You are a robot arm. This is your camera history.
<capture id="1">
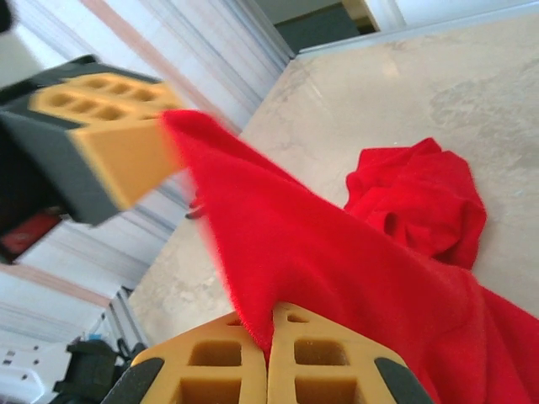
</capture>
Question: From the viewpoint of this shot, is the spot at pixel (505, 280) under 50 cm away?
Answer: Yes

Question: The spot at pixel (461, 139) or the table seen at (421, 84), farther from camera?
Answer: The table seen at (421, 84)

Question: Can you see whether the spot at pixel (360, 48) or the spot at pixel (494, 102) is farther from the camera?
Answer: The spot at pixel (360, 48)

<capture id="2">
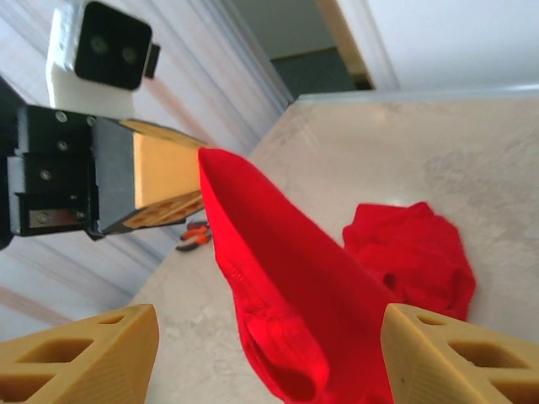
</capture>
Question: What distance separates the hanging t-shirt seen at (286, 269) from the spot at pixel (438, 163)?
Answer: 43.1 cm

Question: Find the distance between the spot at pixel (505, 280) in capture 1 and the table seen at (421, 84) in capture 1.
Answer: 32.1 cm

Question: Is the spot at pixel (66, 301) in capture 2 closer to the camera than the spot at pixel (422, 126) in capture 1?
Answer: No

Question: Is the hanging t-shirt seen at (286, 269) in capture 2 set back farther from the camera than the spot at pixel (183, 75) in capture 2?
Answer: No

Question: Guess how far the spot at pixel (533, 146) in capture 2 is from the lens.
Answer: 43.0 cm

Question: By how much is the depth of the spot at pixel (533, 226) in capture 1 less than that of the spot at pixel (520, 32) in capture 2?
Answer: 20.3 cm

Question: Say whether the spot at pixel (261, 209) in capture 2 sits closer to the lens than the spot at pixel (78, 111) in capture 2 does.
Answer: Yes

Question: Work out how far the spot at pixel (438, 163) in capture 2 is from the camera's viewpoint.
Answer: 49.7 cm

